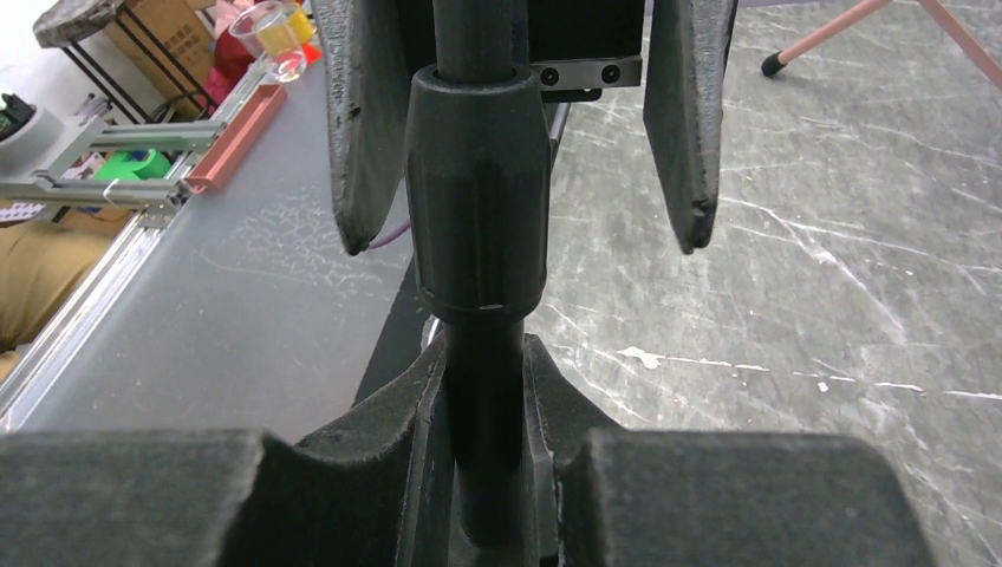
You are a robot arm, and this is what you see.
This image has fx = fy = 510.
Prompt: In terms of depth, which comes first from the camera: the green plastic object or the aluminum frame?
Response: The aluminum frame is the nearer one.

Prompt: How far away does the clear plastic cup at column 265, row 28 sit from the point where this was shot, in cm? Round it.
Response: 80 cm, roughly.

